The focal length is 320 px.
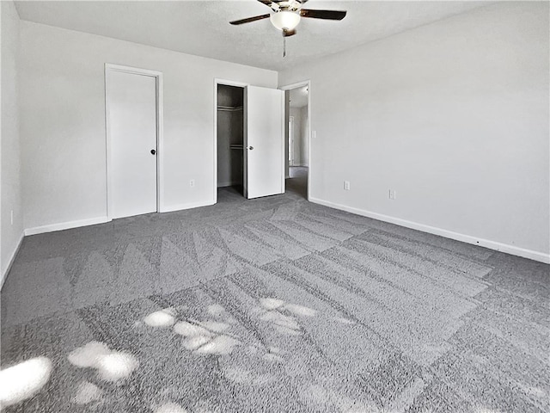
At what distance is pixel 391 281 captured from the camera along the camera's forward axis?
8.29 feet

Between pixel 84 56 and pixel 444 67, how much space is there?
170 inches

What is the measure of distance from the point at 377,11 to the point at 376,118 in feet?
4.53

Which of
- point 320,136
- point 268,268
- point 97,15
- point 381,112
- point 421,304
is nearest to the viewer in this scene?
point 421,304

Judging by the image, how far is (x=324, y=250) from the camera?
325 cm

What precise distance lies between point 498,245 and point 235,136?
5.62 m

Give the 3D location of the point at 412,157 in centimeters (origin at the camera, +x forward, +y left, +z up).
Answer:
(400, -173, 62)

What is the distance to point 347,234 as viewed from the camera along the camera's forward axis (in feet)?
12.5

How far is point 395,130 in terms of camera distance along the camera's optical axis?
4.15 m

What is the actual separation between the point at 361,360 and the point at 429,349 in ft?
1.30

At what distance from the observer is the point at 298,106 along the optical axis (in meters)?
12.0

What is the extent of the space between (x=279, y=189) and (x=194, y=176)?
1850 millimetres

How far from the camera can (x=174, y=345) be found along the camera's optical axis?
1.72 metres

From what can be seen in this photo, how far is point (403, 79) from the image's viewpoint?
3988 mm

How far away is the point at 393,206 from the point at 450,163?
0.94 m

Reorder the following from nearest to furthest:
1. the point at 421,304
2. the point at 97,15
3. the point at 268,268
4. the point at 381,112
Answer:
1. the point at 421,304
2. the point at 268,268
3. the point at 97,15
4. the point at 381,112

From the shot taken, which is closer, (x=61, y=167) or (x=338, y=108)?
(x=61, y=167)

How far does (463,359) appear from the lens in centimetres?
163

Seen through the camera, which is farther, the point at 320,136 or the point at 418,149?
the point at 320,136

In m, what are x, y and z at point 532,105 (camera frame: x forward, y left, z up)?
(2.92, -2.37, 0.93)

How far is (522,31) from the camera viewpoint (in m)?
2.94

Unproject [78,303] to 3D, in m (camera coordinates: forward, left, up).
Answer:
(2.16, 1.33, -0.66)

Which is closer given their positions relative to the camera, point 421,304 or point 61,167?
point 421,304
